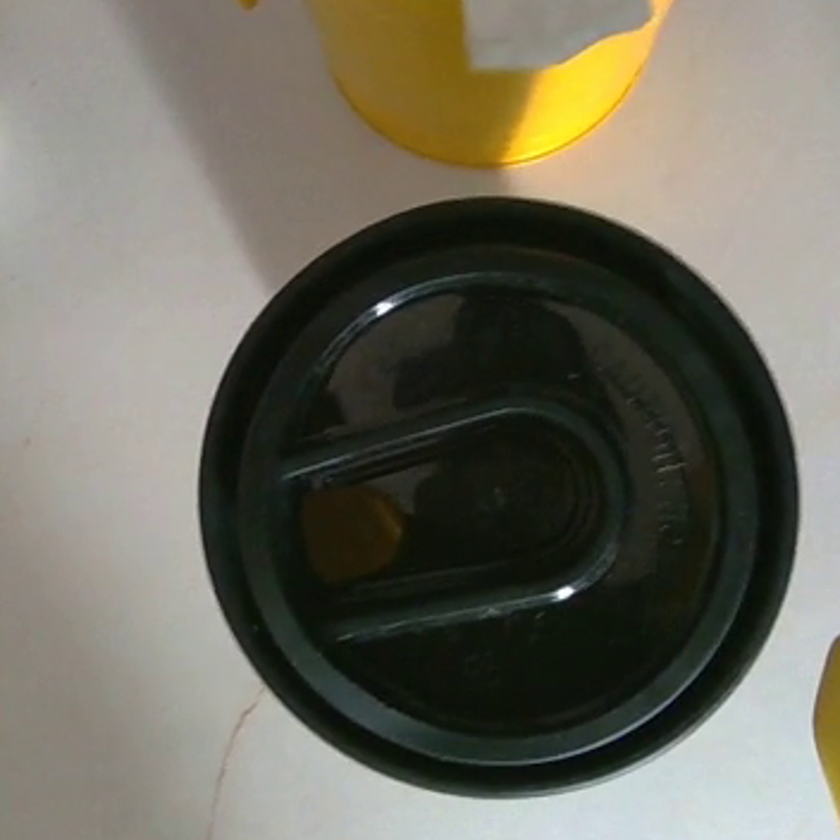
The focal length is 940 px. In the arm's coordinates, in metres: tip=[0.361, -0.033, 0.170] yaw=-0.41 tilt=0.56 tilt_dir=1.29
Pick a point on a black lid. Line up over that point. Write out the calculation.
Black lid: pixel (499, 490)
Where the gripper would land: (424, 606)
Error right in the picture ≈ 0.010 m
Error up in the picture ≈ 0.016 m
Picture right, in the arm's axes = (cos(yaw), sin(yaw)) = (cos(-0.41), sin(-0.41)) = (0.917, -0.399)
Picture up, in the arm's axes = (-sin(yaw), cos(yaw)) = (0.399, 0.917)
Move = error right * picture right + error up * picture up = 0.010 * (0.917, -0.399) + 0.016 * (0.399, 0.917) = (0.016, 0.011) m
Goal = tip + move = (0.361, -0.033) + (0.016, 0.011) = (0.377, -0.022) m
Distance to move = sqrt(0.016^2 + 0.011^2) = 0.019 m
Lined up before the move (within 0.02 m)? 0.019 < 0.02, so yes
